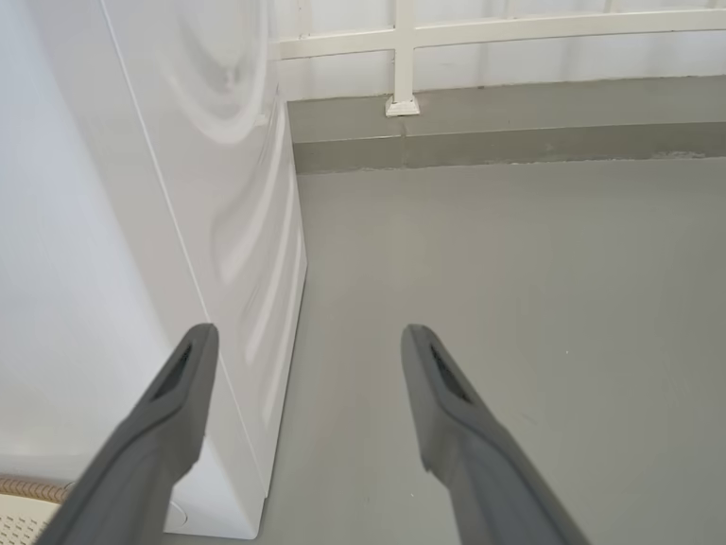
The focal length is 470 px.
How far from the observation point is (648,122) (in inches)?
39.98

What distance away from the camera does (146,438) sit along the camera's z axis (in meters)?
0.070

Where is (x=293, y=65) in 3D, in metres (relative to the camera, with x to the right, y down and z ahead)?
(-0.178, -0.517, 1.174)

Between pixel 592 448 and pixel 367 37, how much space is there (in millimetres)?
930

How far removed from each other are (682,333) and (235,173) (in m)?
0.626

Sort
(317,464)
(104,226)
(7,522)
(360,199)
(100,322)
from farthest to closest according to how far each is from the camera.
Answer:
(360,199) → (317,464) → (7,522) → (100,322) → (104,226)

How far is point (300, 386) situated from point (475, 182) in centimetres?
62.1

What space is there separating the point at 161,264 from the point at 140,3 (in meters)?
0.128

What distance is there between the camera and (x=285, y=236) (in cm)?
59.8

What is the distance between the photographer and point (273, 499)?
48.2cm

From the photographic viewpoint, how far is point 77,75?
0.555ft

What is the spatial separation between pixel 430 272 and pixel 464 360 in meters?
0.192

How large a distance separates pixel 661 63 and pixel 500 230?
69.5 centimetres

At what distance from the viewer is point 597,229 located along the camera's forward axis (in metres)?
0.872

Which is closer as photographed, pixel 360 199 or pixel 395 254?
pixel 395 254

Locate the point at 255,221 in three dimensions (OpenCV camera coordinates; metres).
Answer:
(-0.105, -0.049, 0.442)

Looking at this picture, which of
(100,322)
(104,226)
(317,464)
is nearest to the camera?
(104,226)

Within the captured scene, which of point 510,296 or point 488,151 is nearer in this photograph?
point 510,296

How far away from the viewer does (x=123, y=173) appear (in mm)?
202

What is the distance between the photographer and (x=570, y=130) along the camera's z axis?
102.4cm

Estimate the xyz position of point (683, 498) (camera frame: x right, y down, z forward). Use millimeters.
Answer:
(321, 227, 491)

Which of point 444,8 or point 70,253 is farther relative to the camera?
point 444,8

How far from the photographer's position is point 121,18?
19.9 centimetres
